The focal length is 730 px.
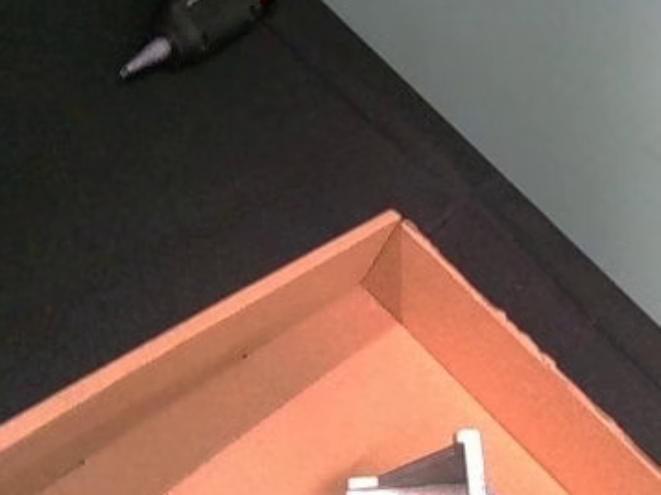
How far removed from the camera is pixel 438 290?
0.909ft

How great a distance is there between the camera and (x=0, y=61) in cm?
30.8

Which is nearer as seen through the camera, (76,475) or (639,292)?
(76,475)

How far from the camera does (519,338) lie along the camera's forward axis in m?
0.26

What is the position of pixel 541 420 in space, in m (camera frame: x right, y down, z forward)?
(0.080, 0.066, 0.267)

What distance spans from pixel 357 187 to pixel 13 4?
0.545 feet

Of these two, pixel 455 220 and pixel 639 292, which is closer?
pixel 455 220

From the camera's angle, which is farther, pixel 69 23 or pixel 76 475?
pixel 69 23

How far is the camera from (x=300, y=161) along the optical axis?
0.34 m

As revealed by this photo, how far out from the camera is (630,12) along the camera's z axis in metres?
0.58

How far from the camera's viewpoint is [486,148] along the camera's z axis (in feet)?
2.38

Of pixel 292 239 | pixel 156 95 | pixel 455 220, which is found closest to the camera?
pixel 292 239

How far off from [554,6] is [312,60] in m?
0.33

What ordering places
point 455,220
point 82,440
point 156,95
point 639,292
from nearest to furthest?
point 82,440
point 156,95
point 455,220
point 639,292

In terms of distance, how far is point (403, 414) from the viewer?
0.27 m

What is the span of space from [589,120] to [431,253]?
43.1cm

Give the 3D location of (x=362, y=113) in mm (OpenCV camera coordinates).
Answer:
(18, -69, 381)

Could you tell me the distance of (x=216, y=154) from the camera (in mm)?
321

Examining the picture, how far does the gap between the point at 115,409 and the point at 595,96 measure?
0.54 metres

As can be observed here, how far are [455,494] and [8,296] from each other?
15.5 centimetres

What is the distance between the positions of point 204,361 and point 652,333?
9.46 inches

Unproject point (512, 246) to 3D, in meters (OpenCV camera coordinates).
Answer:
(0.092, 0.000, 0.358)

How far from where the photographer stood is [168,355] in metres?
0.21
